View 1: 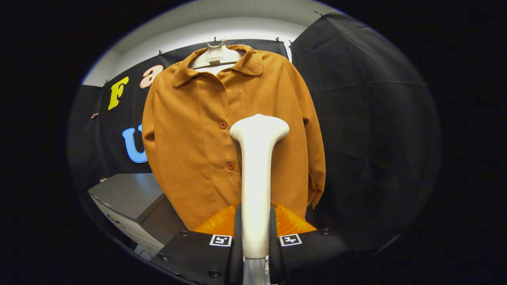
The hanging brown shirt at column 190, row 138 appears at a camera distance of 10.3 in.
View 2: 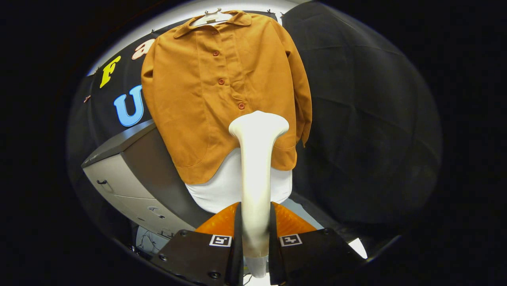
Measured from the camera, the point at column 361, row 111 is 16.5 in away.
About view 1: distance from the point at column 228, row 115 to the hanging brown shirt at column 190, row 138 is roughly 4.0 in
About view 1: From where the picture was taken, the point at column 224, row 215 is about 4.1 in away.
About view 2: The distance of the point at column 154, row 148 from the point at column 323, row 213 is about 41.7 in.
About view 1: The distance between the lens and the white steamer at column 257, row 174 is 5.1 in.
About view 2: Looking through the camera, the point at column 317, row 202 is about 32.5 in away.
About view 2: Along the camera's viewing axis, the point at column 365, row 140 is 17.2 in out.
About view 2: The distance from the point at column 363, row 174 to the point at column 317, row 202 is 19.0 in.
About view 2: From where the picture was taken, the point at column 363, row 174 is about 18.6 in away.
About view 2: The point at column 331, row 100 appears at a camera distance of 22.4 in.
